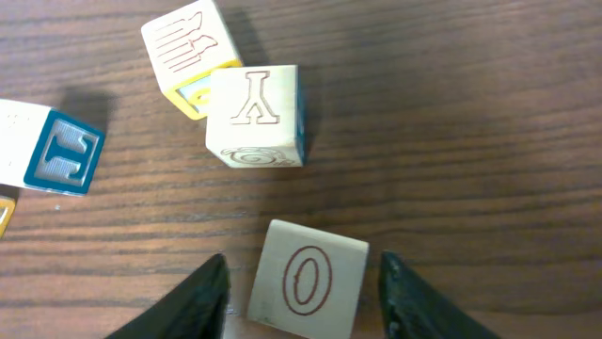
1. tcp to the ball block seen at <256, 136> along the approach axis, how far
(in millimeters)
24 mm.
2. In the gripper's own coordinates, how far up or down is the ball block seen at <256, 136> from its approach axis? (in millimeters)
39 mm up.
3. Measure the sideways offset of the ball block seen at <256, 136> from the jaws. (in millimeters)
14 mm left.
